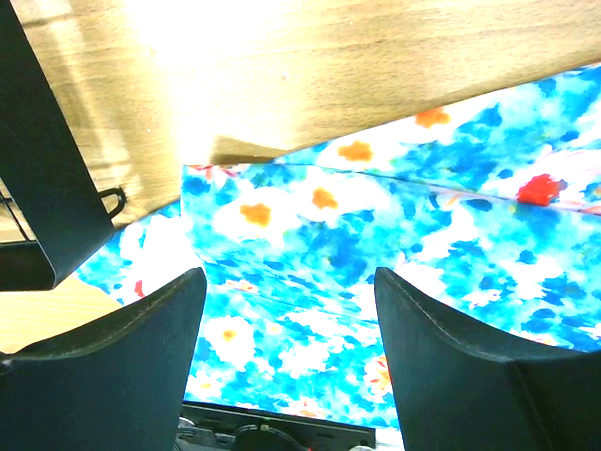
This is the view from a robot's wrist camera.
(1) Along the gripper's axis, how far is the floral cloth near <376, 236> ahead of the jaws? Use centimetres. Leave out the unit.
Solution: 4.8
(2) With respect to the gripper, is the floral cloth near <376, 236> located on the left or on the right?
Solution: right
